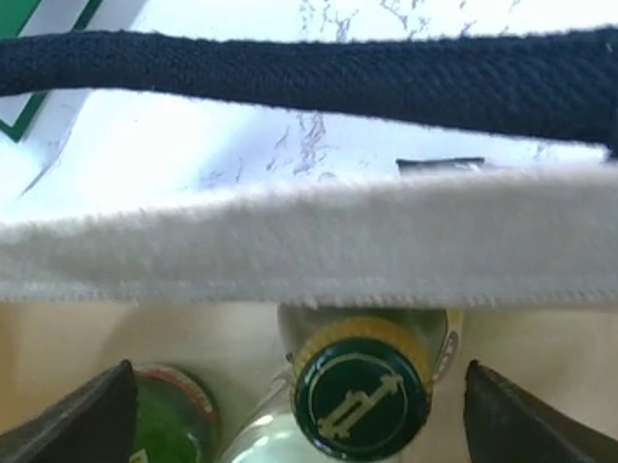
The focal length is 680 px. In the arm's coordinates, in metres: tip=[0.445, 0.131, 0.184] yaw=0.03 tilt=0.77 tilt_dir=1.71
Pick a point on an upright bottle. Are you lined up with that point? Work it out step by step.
Upright bottle: pixel (361, 397)
Going straight down, the gripper lands at: (298, 383)
Offset right in the picture ≈ 0.014 m
Offset up in the picture ≈ 0.002 m
Picture right, in the arm's axes = (cos(yaw), sin(yaw)) = (cos(0.03), sin(0.03)) = (1.000, 0.030)
Picture up, in the arm's axes = (-sin(yaw), cos(yaw)) = (-0.030, 1.000)
Move = offset right × picture right + offset up × picture up = 0.014 × (1.000, 0.030) + 0.002 × (-0.030, 1.000) = (0.014, 0.002) m
New position = tip + move = (0.445, 0.131) + (0.014, 0.002) = (0.459, 0.133) m
Distance to move = √(0.014² + 0.002²) = 0.014 m
Lined up (within 0.02 m)? 0.014 < 0.02, so yes
